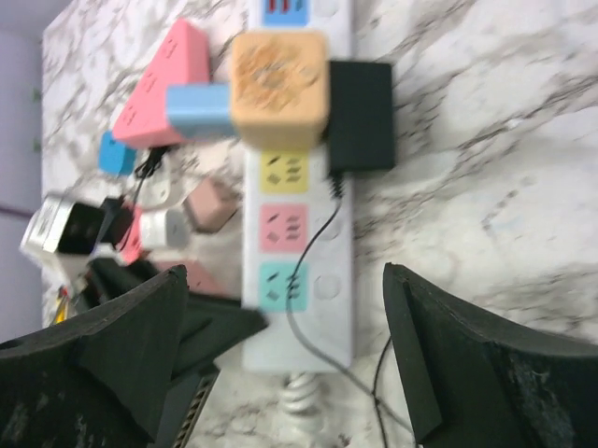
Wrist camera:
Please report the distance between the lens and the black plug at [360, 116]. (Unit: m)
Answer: 0.222 meters
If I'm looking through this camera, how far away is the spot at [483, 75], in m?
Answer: 0.238 meters
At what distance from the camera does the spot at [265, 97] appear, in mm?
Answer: 210 millimeters
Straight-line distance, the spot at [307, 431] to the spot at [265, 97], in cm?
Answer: 24.4 centimeters
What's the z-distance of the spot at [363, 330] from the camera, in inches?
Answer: 11.0 inches
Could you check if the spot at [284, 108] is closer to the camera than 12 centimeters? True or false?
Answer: False
